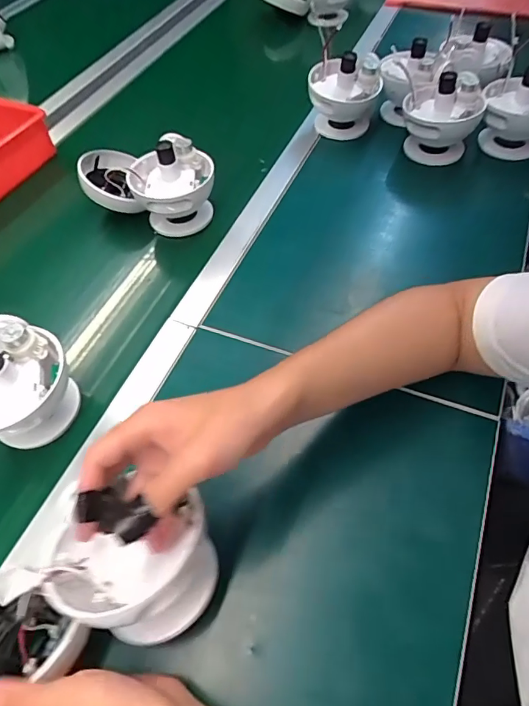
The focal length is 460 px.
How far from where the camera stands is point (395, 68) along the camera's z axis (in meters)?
0.748

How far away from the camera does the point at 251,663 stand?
14.43 inches

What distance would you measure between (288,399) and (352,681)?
0.765ft

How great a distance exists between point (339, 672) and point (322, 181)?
61.9 centimetres

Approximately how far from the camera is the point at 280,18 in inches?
41.01

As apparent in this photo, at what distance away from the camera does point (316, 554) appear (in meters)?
0.412

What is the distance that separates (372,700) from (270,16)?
122.4 cm

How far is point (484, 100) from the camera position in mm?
687

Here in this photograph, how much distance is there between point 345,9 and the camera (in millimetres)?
1049

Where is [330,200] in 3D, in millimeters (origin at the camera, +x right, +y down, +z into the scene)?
(98, -225, 682)

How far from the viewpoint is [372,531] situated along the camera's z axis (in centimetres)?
42.0

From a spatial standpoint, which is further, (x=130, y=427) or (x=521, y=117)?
(x=521, y=117)

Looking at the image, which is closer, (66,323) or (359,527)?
(359,527)

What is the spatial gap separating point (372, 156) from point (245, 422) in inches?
23.73

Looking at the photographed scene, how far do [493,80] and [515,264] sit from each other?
33.8cm

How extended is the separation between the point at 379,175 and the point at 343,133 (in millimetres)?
131

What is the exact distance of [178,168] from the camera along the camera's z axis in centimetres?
62.6

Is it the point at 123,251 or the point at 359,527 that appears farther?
the point at 123,251

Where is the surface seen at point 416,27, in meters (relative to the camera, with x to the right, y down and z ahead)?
(0.323, -0.691, 0.979)

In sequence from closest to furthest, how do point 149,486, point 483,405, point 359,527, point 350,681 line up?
point 149,486 → point 350,681 → point 359,527 → point 483,405

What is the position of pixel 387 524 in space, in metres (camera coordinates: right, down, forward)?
(0.113, 0.158, 0.425)

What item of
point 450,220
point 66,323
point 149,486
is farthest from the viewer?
point 66,323

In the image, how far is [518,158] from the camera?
2.384 ft
